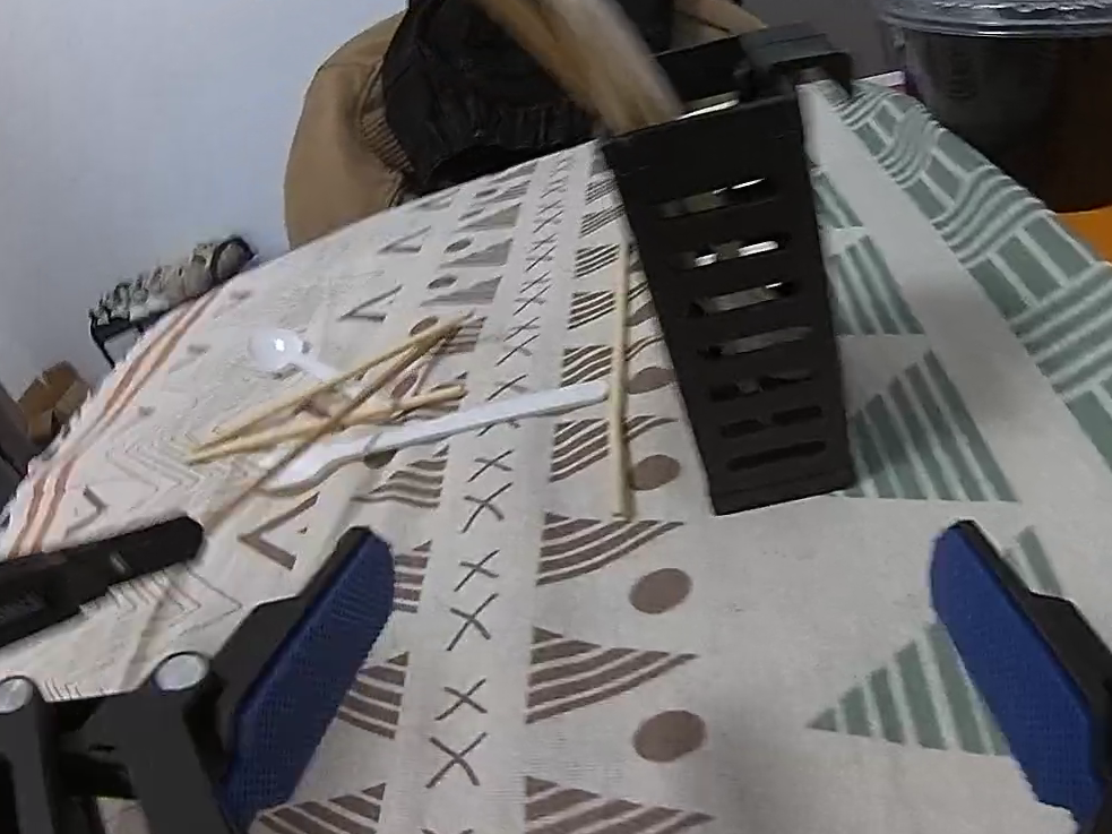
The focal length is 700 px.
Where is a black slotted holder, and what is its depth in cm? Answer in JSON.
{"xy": [716, 190], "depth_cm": 15.3}
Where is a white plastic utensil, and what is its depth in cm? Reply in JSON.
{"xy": [308, 466], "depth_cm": 28.9}
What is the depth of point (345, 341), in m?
0.376
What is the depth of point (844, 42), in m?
1.687
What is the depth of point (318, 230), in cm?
60.9
